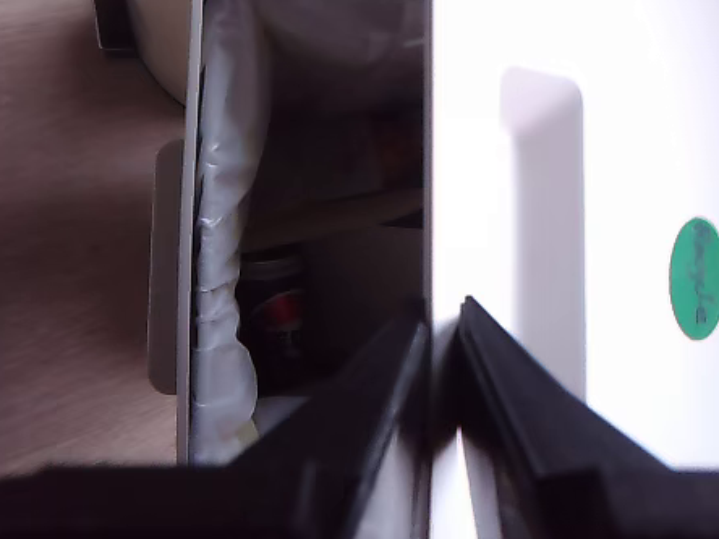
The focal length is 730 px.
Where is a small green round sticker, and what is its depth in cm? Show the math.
Position in the image: (698, 271)
Edges: (697, 217), (697, 339)
Size in pixels = 339 - 217 = 122 px
Physical size ≈ 3.4 cm
Depth = focal length × physical size / size in pixels = 730 × 3.4 / 122 = 20.3 cm
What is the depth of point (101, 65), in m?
0.88
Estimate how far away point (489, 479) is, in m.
0.10
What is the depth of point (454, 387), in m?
0.12
